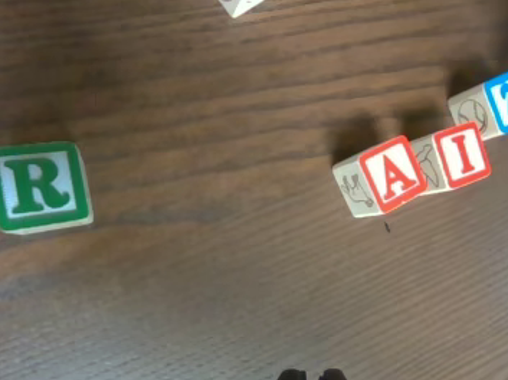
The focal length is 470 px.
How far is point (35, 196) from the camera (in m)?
0.167
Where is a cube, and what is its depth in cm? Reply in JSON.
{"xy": [38, 179], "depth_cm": 16.7}
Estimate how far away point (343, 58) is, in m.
0.250
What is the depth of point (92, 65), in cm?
20.4
